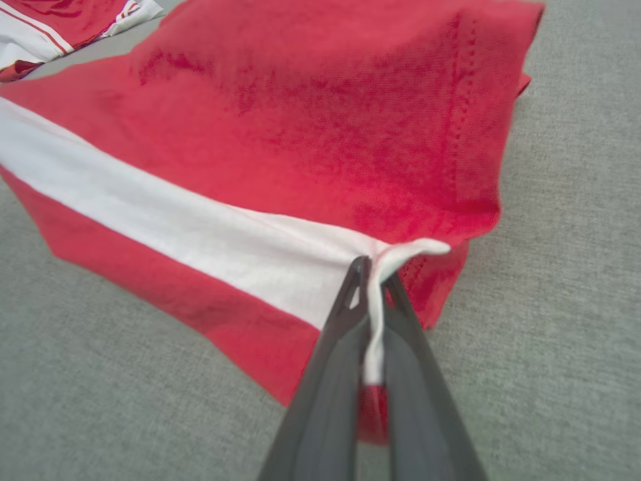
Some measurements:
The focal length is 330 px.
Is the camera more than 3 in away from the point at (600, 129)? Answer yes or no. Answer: yes
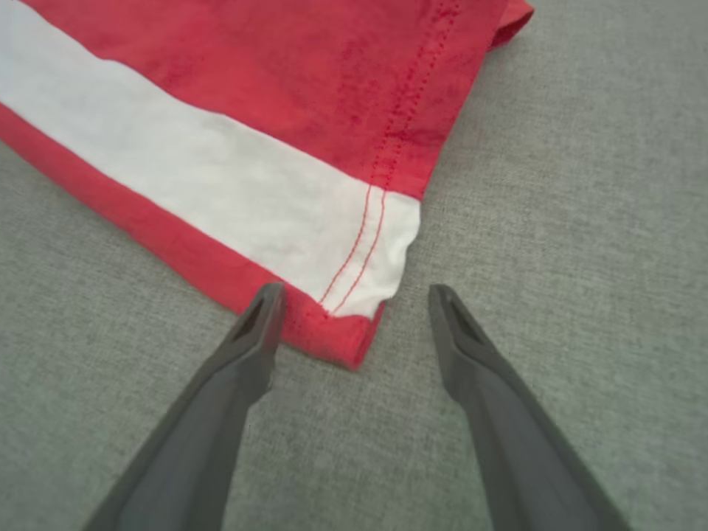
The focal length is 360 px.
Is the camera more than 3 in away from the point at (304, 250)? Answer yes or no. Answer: yes
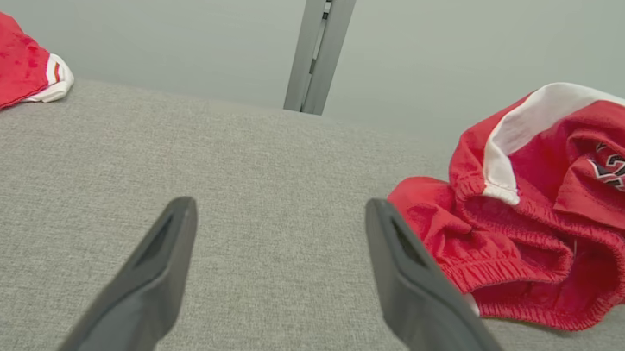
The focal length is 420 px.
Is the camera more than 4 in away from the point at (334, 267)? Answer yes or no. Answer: yes
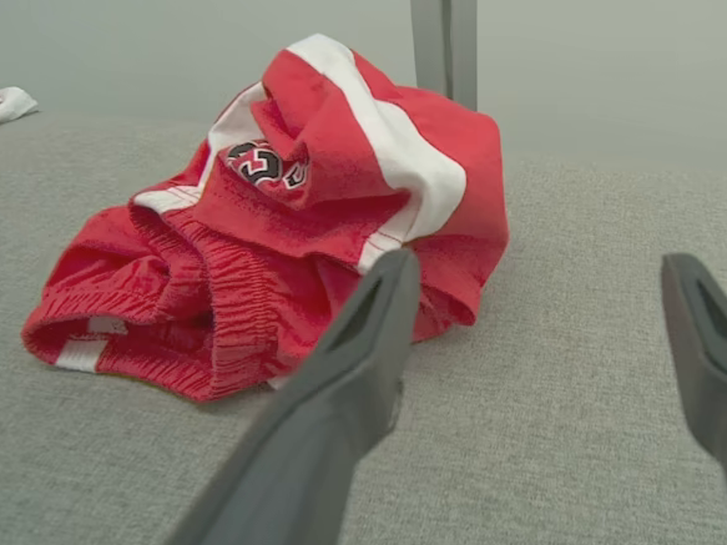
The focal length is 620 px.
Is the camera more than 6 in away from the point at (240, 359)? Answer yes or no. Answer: yes
